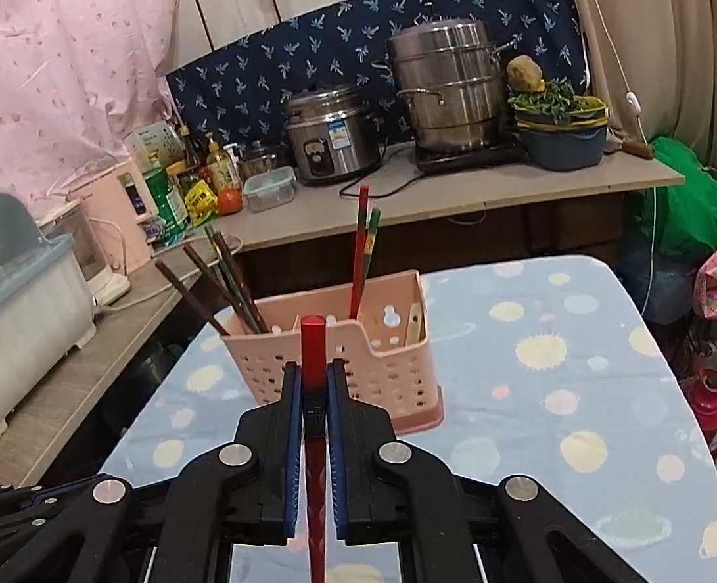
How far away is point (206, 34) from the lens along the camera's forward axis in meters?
1.230

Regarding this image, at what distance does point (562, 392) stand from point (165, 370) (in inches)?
29.40

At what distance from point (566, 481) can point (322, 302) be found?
28.5cm

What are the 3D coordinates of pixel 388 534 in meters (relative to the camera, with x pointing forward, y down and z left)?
(0.065, 0.044, -0.006)

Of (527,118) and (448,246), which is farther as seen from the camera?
(448,246)

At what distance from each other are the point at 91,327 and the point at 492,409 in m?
0.653

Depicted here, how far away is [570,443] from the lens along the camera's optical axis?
0.320 m

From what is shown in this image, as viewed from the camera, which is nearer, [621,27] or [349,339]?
[349,339]

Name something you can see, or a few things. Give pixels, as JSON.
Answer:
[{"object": "red chopstick", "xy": [316, 497]}]

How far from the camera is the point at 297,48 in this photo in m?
1.153

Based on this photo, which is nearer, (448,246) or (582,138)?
(582,138)

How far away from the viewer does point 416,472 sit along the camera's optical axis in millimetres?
72

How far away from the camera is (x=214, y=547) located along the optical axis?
1.99 inches

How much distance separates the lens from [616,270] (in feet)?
3.107

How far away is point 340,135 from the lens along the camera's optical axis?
1.035 metres

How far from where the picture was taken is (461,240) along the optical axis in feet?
3.059

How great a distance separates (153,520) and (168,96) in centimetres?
158.6

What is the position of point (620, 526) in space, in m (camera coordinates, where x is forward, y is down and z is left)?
(0.234, 0.187, -0.214)
